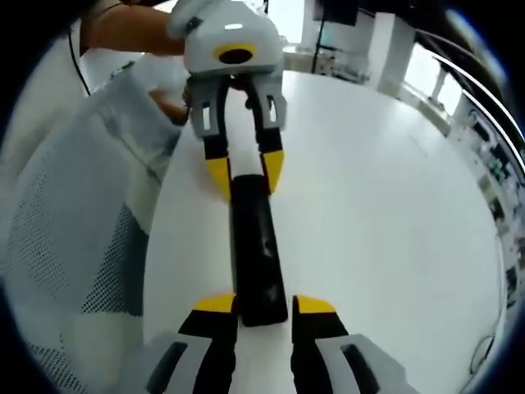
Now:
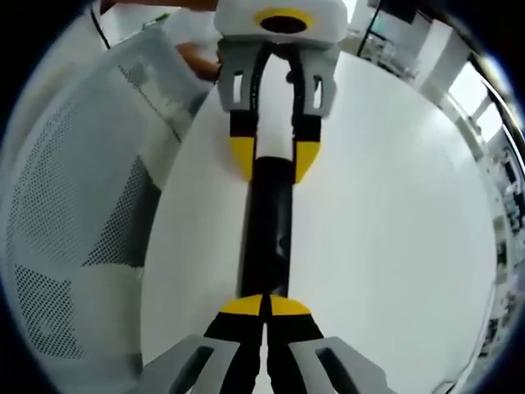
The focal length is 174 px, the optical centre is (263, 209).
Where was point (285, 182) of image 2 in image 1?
[260, 194]
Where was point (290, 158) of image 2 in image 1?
[261, 173]
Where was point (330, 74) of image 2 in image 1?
[278, 91]
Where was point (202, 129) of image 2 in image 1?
[179, 165]
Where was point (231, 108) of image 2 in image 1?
[204, 135]
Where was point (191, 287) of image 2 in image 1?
[192, 308]
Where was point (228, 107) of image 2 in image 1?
[201, 135]
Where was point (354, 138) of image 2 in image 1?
[318, 145]
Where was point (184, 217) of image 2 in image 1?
[175, 243]
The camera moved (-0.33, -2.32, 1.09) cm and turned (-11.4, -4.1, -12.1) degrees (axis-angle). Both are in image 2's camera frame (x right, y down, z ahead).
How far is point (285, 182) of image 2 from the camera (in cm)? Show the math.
In image 1: (260, 194)
Lens distortion: small
Without the rotation = (260, 194) rotated by (11.4, 4.1, 12.1) degrees = (280, 159)
Disparity in y = 159 - 182 = -23 px
Pixels from centre = 159 - 209 = -50 px
Depth = (focal length * move down - pixels from centre * move ahead) / disparity = (174 * (-2.32) - (-50) * 1.09) / (-23) = (-403.68 - (-54.5)) / (-23) = -349.18 / (-23) = 15.2 cm
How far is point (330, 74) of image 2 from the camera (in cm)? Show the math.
In image 1: (278, 91)
Lens distortion: too large to triangulate
Estimated depth ≈ 9.5 cm
